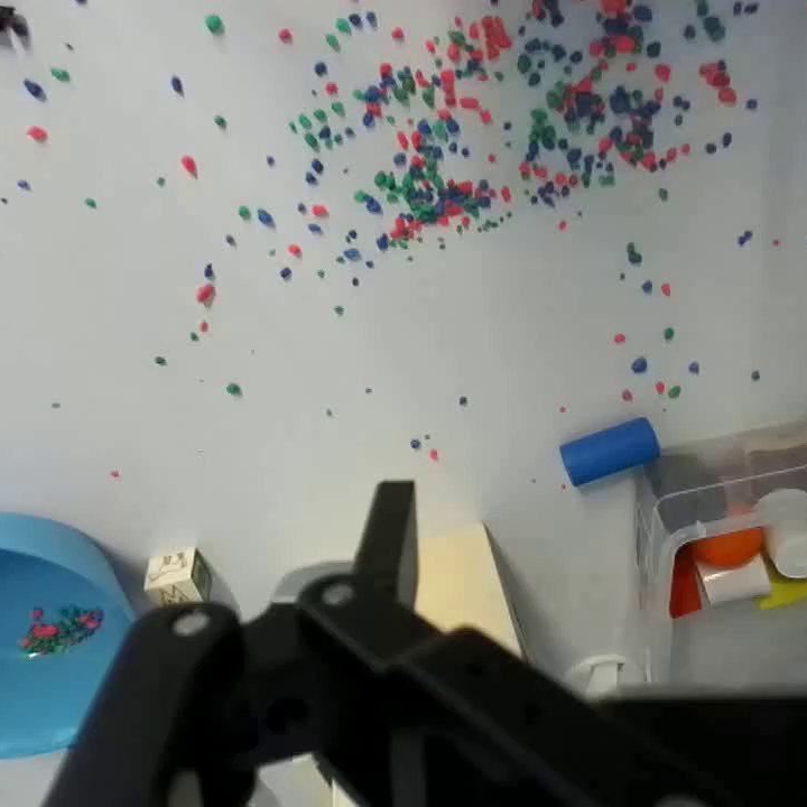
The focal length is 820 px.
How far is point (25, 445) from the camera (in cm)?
48.5
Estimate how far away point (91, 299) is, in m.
0.447
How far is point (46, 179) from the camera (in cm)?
41.1
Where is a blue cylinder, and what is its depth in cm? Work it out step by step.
Location: (613, 450)
Opposite edges: (565, 467), (655, 435)
Size in the image = sqrt((655 - 565)^2 + (467 - 435)^2) = 96 px
True size: about 6.4 cm
Depth = focal length * true size / size in the image = 820 * 6.4 / 96 = 54.7 cm
